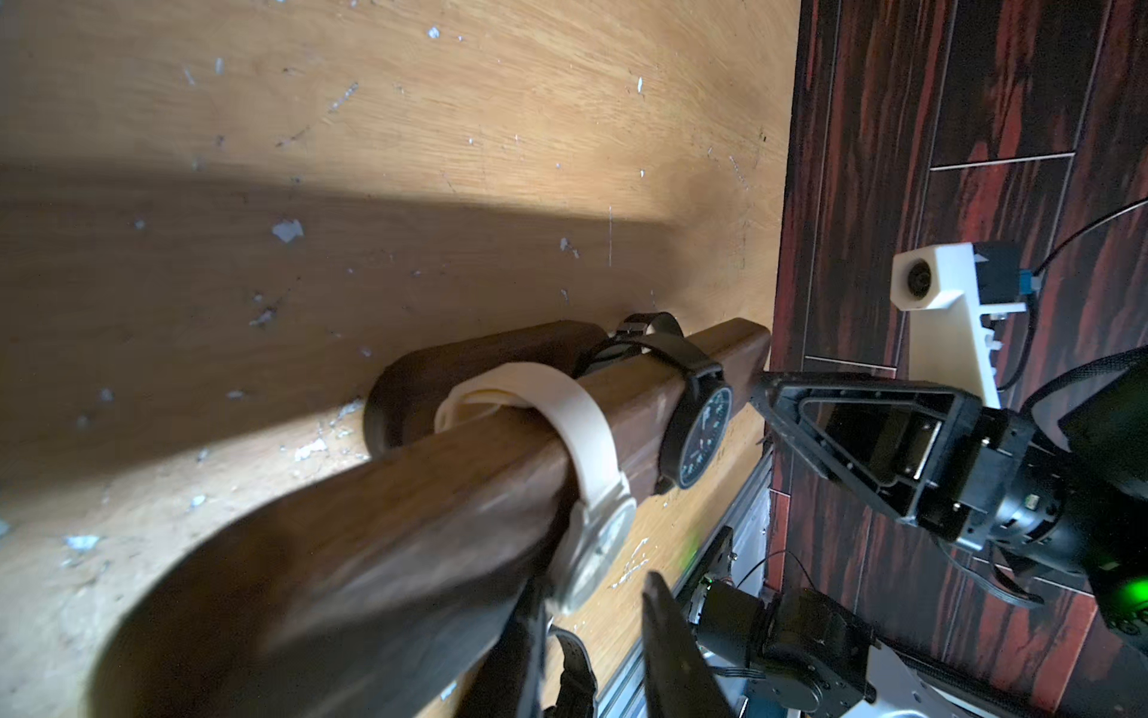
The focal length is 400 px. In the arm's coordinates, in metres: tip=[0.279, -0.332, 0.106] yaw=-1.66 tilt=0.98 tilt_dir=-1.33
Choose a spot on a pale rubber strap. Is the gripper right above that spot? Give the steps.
Pale rubber strap: at (594, 473)
Spot straight below the gripper: (588, 591)
Error right in the image ≈ 0.004 m
Error up in the image ≈ 0.026 m
Image right, in the arm's axes = (cos(yaw), sin(yaw)) = (cos(-1.66), sin(-1.66)) = (-0.089, -0.996)
Image up, in the arm's axes = (-sin(yaw), cos(yaw)) = (0.996, -0.089)
Move = error right · image right + error up · image up = 0.004 · (-0.089, -0.996) + 0.026 · (0.996, -0.089) = (0.026, -0.006) m
Goal = tip + move = (0.279, -0.332) + (0.026, -0.006) = (0.305, -0.338) m
Distance to move = √(0.026² + (-0.006)²) = 0.027 m
Lined up (within 0.02 m)? 0.027 ≥ 0.02, so no
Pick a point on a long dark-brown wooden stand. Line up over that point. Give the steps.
Long dark-brown wooden stand: at (434, 498)
Spot straight below the gripper: (588, 591)
Error right in the image ≈ -0.033 m
Error up in the image ≈ 0.034 m
Image right, in the arm's axes = (cos(yaw), sin(yaw)) = (cos(-1.66), sin(-1.66)) = (-0.089, -0.996)
Image up, in the arm's axes = (-sin(yaw), cos(yaw)) = (0.996, -0.089)
Move = error right · image right + error up · image up = -0.033 · (-0.089, -0.996) + 0.034 · (0.996, -0.089) = (0.037, 0.030) m
Goal = tip + move = (0.279, -0.332) + (0.037, 0.030) = (0.316, -0.302) m
Distance to move = √(0.037² + 0.030²) = 0.048 m
Lined up before the move (within 0.02 m)? 0.048 ≥ 0.02, so no
